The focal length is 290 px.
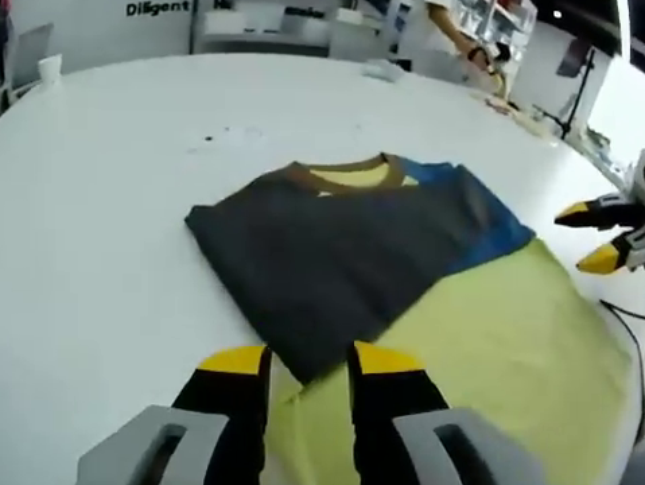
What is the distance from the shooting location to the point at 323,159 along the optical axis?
1.029 feet

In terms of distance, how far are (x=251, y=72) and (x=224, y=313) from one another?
580 millimetres

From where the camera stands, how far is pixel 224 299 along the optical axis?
16.9cm

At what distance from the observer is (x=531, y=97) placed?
3.192m

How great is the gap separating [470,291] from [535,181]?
0.433 m

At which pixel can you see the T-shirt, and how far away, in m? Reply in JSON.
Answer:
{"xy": [352, 257], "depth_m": 0.207}

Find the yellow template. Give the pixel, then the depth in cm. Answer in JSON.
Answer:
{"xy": [513, 352], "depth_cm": 17.6}

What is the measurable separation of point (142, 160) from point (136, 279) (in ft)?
0.505

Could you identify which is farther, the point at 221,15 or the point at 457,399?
the point at 221,15

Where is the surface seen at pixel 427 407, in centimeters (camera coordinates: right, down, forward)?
(2.9, 4.7, 6.7)

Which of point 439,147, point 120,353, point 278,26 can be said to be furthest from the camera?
point 278,26

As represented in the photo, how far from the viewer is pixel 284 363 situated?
0.146 metres

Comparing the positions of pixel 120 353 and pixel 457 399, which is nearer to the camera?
pixel 120 353

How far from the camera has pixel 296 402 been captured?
0.133 m

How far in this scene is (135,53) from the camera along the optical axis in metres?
1.529

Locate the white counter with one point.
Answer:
(55, 244)

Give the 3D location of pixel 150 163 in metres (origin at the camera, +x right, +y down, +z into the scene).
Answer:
(-0.177, -0.077, 0.247)

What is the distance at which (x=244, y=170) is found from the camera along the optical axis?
26.9 centimetres

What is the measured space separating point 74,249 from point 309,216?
7.64 inches

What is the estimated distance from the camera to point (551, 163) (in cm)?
63.0
